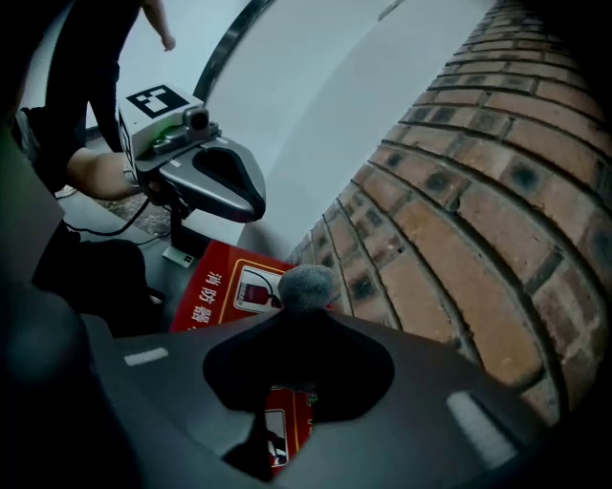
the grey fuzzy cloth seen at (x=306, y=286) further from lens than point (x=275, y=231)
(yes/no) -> No
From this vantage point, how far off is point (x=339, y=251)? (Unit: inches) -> Approximately 10.8 inches.
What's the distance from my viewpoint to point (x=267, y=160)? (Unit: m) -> About 0.372 meters.
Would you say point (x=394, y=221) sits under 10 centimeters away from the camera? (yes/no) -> No
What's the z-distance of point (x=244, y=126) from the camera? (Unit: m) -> I'd say 0.344 meters.
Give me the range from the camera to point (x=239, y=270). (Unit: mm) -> Roughly 176 millimeters from the viewpoint.
